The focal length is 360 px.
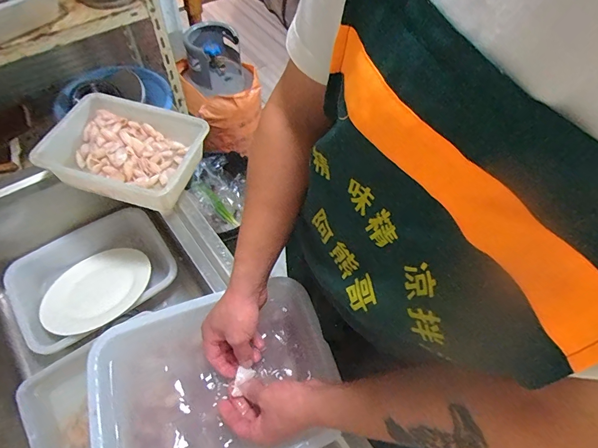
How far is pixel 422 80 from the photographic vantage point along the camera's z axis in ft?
0.73

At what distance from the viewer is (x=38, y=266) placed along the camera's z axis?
84.0cm

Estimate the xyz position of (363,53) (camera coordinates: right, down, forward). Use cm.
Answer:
(4.4, -11.6, 24.8)

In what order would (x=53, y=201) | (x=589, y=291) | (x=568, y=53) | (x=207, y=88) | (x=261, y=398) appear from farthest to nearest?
(x=207, y=88)
(x=53, y=201)
(x=261, y=398)
(x=589, y=291)
(x=568, y=53)

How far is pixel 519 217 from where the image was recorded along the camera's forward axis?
0.696 feet

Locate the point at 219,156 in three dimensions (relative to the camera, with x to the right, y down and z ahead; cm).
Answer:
(-28.3, -24.1, 129.5)

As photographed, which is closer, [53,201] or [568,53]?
[568,53]

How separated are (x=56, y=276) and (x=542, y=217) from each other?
0.99 metres

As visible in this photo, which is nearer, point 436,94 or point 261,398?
point 436,94

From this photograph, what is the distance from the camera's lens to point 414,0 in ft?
0.70

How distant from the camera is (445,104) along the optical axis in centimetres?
21.8

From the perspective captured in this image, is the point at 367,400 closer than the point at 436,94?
No

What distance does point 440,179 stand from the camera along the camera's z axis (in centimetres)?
24.1

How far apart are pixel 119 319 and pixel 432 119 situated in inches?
30.52

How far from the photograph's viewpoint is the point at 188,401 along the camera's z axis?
543 mm

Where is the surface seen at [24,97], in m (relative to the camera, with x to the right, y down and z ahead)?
(-0.795, -0.366, 1.056)

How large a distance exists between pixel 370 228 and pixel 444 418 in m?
0.20

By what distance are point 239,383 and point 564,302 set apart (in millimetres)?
442

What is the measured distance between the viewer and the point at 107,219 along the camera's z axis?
0.90 metres

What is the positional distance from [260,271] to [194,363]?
0.659 feet

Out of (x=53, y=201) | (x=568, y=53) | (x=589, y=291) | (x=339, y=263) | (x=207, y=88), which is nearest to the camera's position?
(x=568, y=53)

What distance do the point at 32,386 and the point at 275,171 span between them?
2.209ft

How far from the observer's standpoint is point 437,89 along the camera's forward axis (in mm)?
218
